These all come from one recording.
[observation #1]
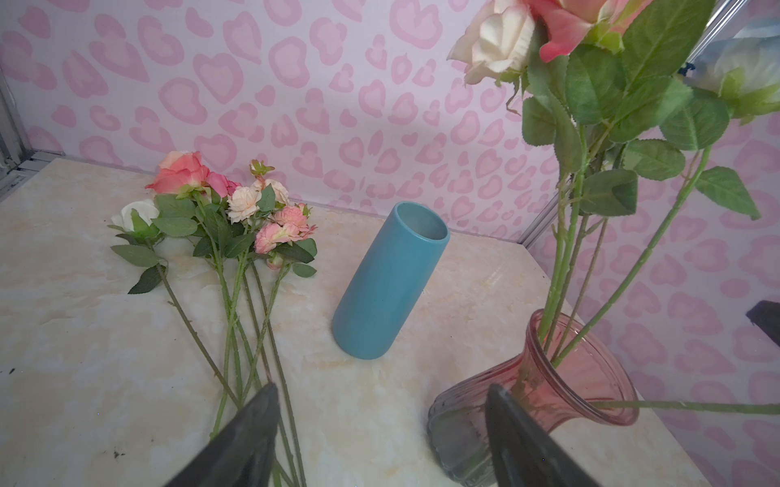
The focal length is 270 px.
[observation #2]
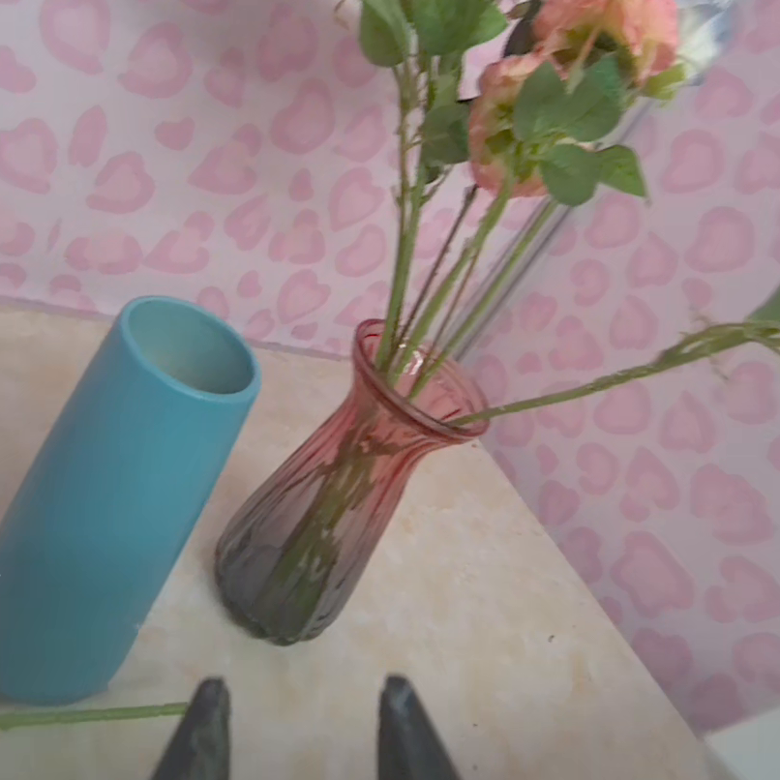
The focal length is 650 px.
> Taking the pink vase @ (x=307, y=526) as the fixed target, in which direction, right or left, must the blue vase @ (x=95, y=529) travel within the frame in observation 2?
Right.
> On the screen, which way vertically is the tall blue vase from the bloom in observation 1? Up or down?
Down.
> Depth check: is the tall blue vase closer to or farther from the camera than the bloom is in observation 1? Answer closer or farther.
Farther.
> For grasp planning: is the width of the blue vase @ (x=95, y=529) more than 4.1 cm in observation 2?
Yes.
